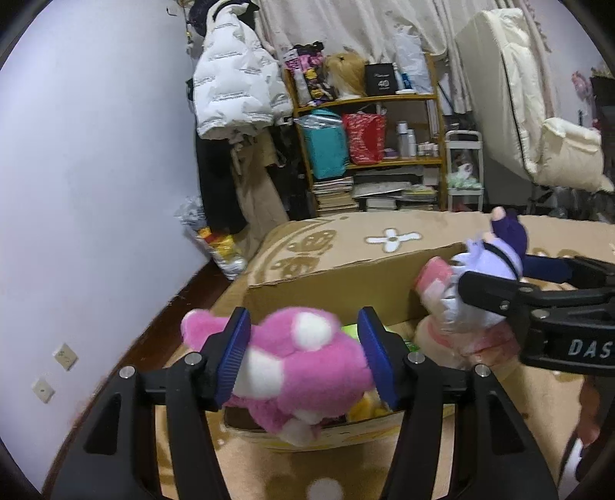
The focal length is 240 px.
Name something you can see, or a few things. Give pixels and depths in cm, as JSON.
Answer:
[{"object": "pink plush", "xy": [300, 369], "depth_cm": 9.4}]

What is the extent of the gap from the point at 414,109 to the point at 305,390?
139.0 centimetres

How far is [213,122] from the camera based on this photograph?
69.3 centimetres

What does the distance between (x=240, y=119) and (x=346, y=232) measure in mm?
559

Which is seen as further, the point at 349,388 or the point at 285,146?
the point at 285,146

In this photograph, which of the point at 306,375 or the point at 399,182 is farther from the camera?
the point at 399,182

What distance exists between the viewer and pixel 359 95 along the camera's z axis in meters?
0.932

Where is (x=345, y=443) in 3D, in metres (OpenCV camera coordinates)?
(0.036, 0.167, 0.154)

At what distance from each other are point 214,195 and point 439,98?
112.3cm

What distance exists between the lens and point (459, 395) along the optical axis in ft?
0.189

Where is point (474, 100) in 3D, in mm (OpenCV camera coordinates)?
(831, -735, 749)

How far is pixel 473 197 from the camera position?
3.331 feet

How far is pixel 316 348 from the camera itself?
9.6cm

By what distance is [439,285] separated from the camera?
204 millimetres

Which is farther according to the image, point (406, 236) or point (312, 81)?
point (312, 81)

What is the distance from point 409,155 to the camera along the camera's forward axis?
3.448 ft

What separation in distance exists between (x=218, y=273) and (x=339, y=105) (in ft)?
3.668

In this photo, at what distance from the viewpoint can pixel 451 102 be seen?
906mm
